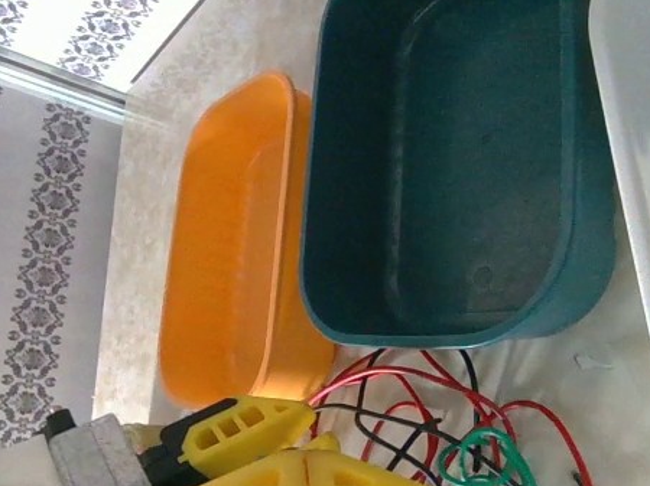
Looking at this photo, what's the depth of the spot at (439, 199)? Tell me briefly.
The depth of the spot at (439, 199) is 34.3 centimeters.

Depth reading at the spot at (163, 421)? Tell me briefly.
The estimated depth of the spot at (163, 421) from the camera is 56.6 centimeters.

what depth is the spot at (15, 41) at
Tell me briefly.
The spot at (15, 41) has a depth from the camera of 80.0 centimeters.

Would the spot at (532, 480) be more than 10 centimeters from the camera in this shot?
yep

